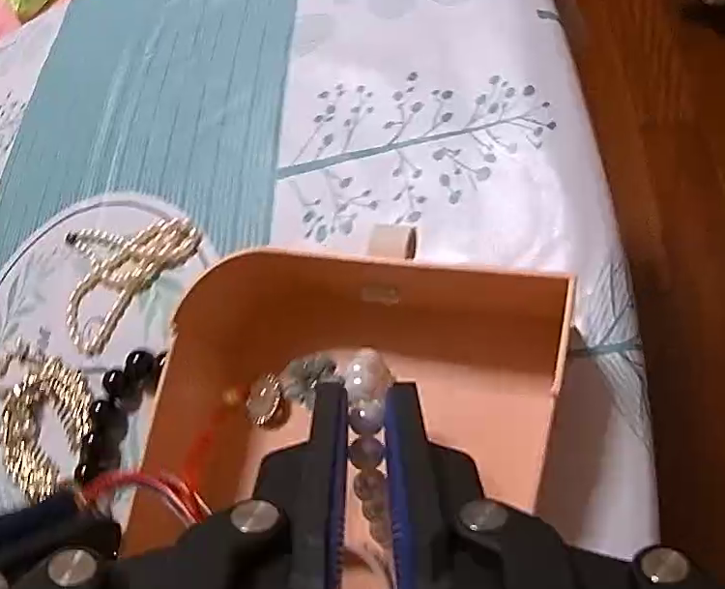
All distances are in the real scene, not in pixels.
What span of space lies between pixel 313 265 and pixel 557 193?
0.099 m

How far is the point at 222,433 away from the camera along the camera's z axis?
0.727ft

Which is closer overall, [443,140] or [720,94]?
[443,140]

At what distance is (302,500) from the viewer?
0.287ft

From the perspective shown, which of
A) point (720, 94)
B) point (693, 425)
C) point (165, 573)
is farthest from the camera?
point (720, 94)

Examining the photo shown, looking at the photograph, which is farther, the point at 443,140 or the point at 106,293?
the point at 106,293

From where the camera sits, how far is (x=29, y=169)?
1.139 feet

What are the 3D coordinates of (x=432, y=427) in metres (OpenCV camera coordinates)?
(0.025, 0.047, 0.206)

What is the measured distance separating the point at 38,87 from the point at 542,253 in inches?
15.11

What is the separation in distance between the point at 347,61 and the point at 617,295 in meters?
0.173

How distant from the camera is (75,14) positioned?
0.405 meters

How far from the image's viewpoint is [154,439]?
0.190 metres

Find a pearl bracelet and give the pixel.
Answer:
[367, 441]

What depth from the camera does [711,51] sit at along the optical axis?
0.895m

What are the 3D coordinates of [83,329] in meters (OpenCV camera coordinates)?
(-0.142, 0.020, 0.279)

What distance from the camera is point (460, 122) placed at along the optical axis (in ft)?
0.809

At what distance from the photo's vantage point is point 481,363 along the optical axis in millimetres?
206
